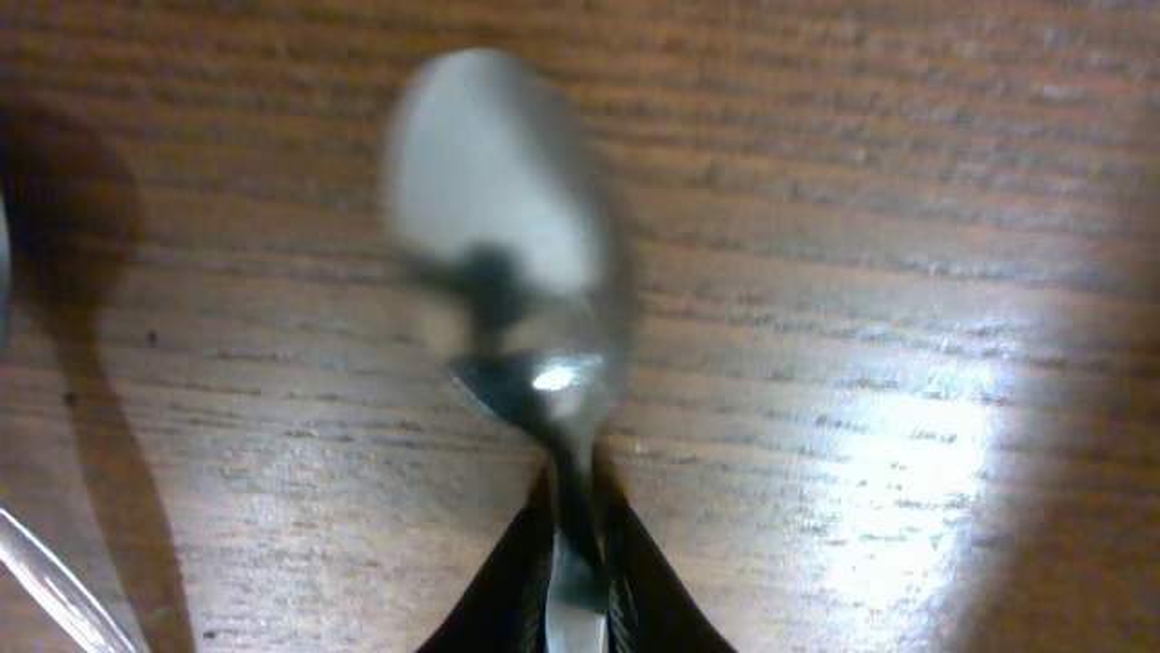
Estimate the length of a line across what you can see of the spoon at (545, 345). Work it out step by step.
Physical size ≈ 2.6 cm
Endpoints: (458, 374), (631, 317)
Apparent size = √((631 − 458)² + (374 − 317)²) = 182 px
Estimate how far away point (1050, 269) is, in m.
0.075
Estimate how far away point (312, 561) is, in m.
0.103
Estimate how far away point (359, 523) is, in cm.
9.8
